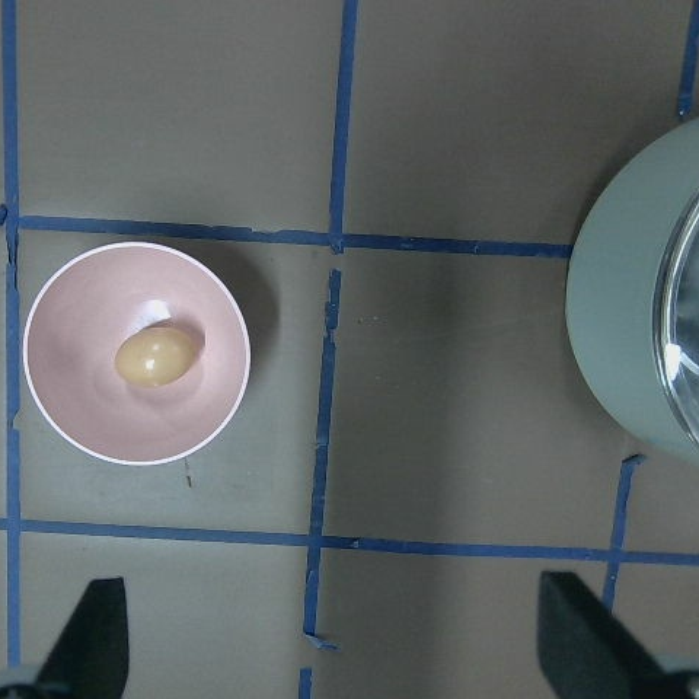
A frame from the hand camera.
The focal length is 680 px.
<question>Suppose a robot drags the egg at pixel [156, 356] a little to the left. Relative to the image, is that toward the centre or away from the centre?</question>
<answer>away from the centre</answer>
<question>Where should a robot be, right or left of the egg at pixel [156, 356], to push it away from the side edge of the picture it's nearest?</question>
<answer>left</answer>
